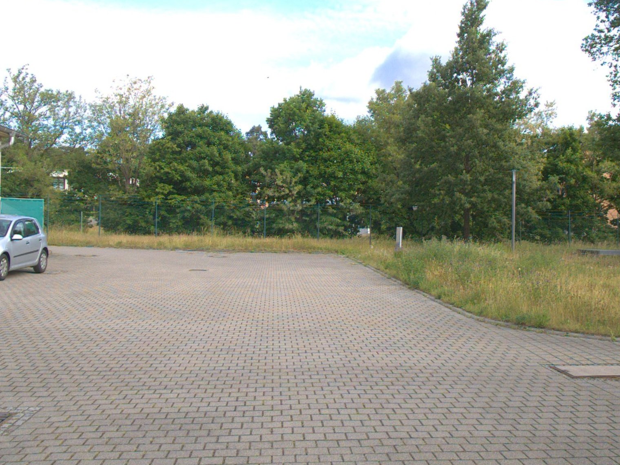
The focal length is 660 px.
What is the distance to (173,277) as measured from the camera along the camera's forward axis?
17566 mm

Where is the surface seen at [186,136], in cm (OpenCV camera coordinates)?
(-923, -683, 4921)

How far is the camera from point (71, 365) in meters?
7.29

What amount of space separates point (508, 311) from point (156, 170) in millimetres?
41483

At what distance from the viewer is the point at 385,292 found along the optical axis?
14.0 m

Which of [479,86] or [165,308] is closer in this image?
[165,308]

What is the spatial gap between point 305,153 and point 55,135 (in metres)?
18.6

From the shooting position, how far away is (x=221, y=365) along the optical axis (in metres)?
7.37

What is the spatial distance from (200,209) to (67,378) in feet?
137

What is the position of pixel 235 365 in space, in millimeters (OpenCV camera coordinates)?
(-824, 1402, 7302)

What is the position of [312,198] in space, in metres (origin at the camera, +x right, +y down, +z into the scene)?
(0.18, -2.40, 47.88)

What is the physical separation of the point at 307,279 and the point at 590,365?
35.4 feet

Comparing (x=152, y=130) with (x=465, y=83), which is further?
(x=152, y=130)

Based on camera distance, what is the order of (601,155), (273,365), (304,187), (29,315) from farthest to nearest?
(304,187), (601,155), (29,315), (273,365)

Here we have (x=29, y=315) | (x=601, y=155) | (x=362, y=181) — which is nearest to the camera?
(x=29, y=315)

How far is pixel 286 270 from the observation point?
20.6 metres

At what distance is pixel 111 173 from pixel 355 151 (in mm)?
20025

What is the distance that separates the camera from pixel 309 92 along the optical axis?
168 feet

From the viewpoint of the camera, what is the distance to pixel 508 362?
7.41m

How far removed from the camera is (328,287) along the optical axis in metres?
15.0

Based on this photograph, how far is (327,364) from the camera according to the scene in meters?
7.46

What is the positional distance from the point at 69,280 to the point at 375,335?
919 cm

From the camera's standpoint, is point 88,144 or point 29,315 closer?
point 29,315
